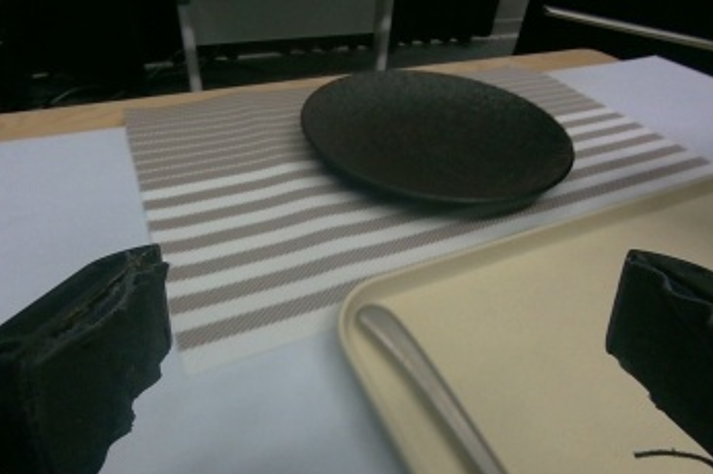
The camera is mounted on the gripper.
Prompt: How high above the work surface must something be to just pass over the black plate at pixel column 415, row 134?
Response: Its top is 22 mm up.

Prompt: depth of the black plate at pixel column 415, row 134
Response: Approximately 364 mm.

